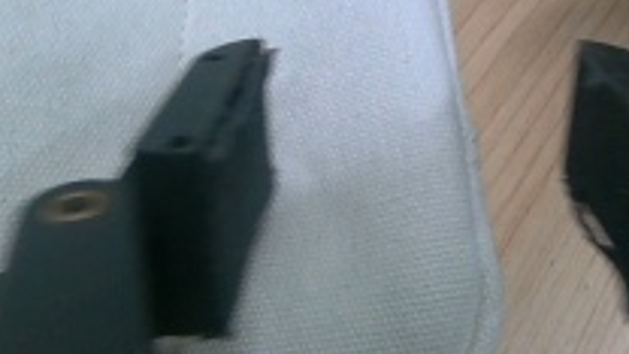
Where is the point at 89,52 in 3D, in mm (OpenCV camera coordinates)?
(-49, -27, 147)

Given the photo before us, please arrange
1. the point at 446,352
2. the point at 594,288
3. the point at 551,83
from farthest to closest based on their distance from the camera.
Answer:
1. the point at 551,83
2. the point at 594,288
3. the point at 446,352

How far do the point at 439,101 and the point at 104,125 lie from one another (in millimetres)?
75

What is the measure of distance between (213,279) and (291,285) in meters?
0.037

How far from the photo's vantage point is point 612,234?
3.56 inches

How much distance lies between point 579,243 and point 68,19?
0.444 ft

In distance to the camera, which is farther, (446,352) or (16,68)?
(16,68)

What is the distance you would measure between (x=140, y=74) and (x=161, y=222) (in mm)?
73

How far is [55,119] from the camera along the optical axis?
0.135 m

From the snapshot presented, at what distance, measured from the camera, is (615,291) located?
0.533 ft

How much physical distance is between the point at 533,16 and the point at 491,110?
0.133 feet

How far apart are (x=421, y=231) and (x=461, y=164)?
0.022 meters

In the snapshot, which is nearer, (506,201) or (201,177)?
(201,177)

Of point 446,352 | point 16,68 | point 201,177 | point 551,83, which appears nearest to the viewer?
point 201,177

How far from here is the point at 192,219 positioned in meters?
0.083

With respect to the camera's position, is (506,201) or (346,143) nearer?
(346,143)

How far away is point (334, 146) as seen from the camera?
0.466 feet

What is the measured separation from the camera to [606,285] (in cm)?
16.3

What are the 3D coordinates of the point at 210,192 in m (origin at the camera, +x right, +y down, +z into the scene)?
(-0.012, 0.002, 0.081)

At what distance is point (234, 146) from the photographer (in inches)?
3.42

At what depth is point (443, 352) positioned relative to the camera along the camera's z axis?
0.119 meters

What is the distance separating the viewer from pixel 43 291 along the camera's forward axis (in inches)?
2.60

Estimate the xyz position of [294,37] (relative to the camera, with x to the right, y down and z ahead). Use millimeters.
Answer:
(-5, -34, 160)
